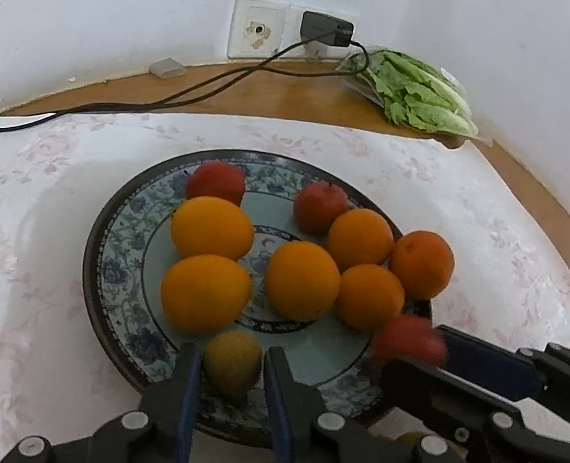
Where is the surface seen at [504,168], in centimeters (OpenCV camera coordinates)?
(35.9, -11.0, 46.4)

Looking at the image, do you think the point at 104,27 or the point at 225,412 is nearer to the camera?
the point at 225,412

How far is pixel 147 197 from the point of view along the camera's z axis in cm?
17.4

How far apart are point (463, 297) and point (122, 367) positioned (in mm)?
213

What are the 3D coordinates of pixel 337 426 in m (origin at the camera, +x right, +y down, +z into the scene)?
(0.015, 0.047, 0.074)

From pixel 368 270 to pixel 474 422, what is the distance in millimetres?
86

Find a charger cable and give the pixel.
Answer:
[132,107]

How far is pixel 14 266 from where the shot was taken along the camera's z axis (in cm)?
13.3

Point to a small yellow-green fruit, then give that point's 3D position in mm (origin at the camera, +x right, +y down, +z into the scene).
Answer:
(233, 361), at (-17, 44, 109)

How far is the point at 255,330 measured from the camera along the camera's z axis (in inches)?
5.80

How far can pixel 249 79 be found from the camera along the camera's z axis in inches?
14.97

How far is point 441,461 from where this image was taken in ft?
0.196

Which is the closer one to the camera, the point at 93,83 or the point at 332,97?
the point at 93,83

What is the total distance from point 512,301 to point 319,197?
18.4 cm

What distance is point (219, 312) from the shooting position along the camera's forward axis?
126 millimetres

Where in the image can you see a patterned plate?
[118,272]

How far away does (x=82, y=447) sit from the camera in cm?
5.9

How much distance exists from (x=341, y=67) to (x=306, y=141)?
19.0cm

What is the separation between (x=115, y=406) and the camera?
0.108m
